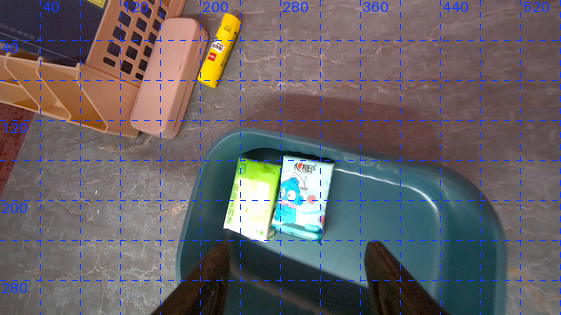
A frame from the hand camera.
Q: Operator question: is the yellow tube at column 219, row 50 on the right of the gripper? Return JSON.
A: {"value": false}
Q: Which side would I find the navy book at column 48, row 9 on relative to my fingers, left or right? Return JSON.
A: {"value": "left"}
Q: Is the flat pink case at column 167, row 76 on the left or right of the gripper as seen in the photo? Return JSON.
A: {"value": "left"}
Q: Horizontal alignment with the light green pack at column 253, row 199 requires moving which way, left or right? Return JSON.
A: {"value": "left"}
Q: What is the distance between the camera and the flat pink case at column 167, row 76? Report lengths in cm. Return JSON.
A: {"value_cm": 29.0}
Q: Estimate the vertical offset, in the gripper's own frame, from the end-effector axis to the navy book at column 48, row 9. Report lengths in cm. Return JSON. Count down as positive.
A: {"down_cm": -10.4}
